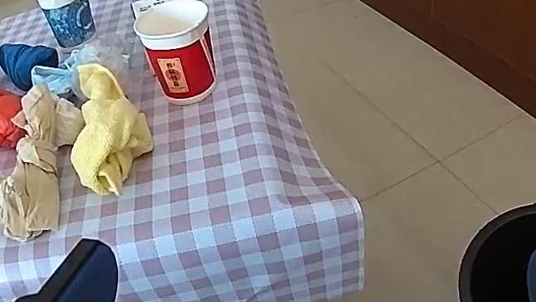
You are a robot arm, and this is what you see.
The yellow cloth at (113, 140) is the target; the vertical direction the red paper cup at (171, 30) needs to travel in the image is down.
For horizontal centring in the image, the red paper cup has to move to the right.
